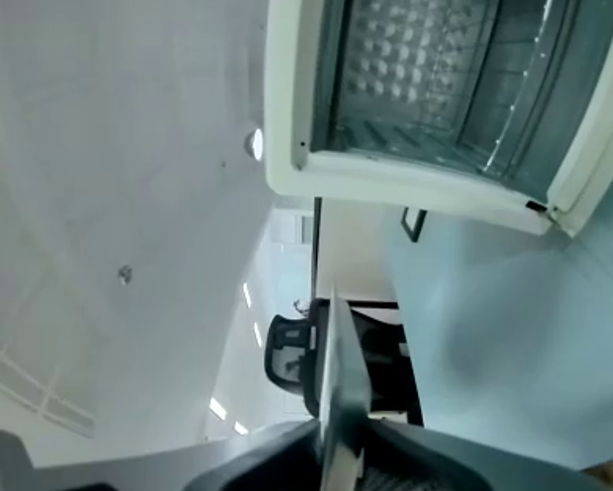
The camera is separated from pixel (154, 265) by 3.1m.
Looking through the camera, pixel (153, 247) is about 3.2m away.
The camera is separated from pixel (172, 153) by 3.4m.
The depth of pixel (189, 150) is 3.7m.
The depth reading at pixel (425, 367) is 0.4m.
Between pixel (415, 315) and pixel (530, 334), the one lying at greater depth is pixel (415, 315).
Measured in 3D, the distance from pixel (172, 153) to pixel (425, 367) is 4.0m.
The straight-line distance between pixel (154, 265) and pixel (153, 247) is 0.3m.
